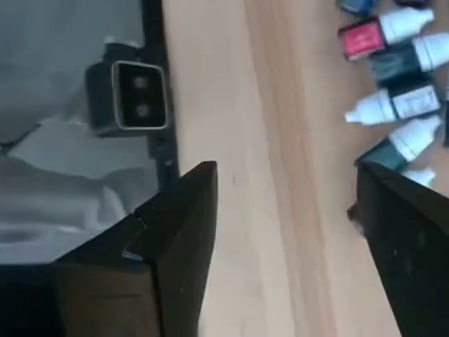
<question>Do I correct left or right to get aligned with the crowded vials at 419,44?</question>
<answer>Right.</answer>
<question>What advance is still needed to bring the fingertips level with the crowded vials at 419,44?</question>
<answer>Approximately 3.9 in.</answer>
